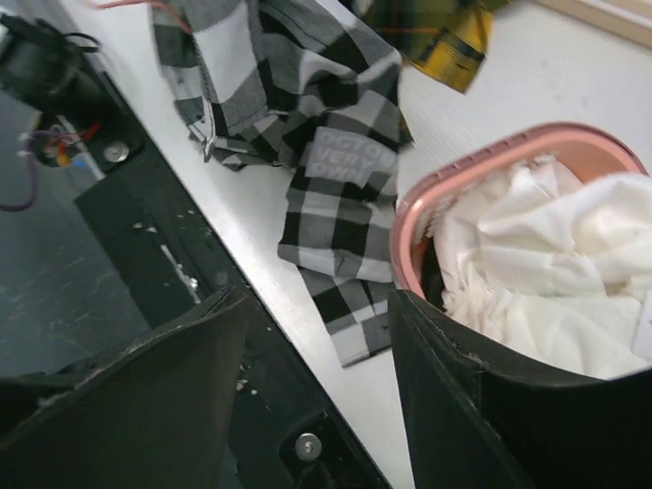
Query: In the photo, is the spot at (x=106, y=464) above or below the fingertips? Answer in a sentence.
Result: The spot at (x=106, y=464) appears below the fingertips in the photo.
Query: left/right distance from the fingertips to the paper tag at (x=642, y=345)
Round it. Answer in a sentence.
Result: The horizontal offset in the image from the tool tip to the paper tag at (x=642, y=345) is 0.23 meters to the right.
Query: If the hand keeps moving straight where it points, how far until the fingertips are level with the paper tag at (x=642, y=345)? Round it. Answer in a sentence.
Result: The gripper's remaining advance to be level with the paper tag at (x=642, y=345) is 0.04 meters.
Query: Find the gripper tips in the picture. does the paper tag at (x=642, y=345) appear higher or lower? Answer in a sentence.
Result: In the picture, the paper tag at (x=642, y=345) appears lower than the gripper tips.
